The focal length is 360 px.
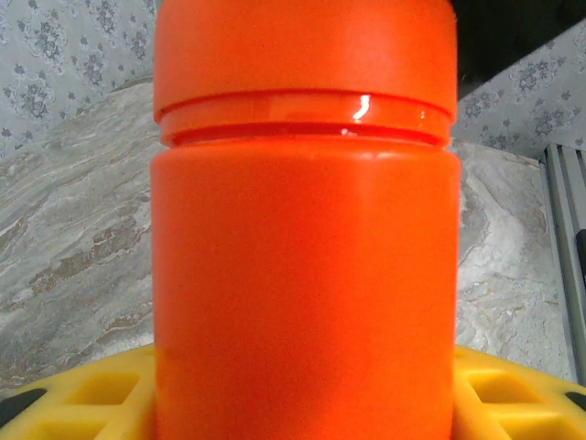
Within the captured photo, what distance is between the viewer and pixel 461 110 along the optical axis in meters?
0.63

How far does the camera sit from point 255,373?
0.05 meters

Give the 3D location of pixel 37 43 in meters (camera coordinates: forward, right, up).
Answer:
(0.494, -0.361, 0.246)

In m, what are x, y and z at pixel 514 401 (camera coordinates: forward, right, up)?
(0.065, 0.040, -0.033)

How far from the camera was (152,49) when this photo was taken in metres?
0.70

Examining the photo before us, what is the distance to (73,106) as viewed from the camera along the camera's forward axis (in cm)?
57.5

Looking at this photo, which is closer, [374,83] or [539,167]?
[374,83]

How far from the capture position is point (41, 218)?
0.41 metres

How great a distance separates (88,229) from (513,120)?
26.12 inches

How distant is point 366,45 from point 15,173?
0.56 meters

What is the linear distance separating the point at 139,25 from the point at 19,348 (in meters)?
0.58

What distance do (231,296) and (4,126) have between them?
1.972 ft

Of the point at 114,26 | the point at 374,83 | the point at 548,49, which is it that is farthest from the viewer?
the point at 114,26

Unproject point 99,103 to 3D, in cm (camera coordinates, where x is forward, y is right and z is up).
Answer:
(58.4, -32.5, 19.2)

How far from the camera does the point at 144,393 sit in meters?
0.06

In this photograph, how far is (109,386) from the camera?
69 mm

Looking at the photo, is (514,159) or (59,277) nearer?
(59,277)

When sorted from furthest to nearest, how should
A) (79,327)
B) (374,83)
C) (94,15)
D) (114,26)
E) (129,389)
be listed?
(114,26) > (94,15) > (79,327) > (129,389) > (374,83)

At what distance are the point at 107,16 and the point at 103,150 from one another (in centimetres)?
25.5

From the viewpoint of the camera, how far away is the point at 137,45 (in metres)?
0.66

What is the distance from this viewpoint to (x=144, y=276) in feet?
1.21

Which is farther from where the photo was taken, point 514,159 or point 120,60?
point 120,60

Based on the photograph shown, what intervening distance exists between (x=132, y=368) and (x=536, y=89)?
0.68 meters
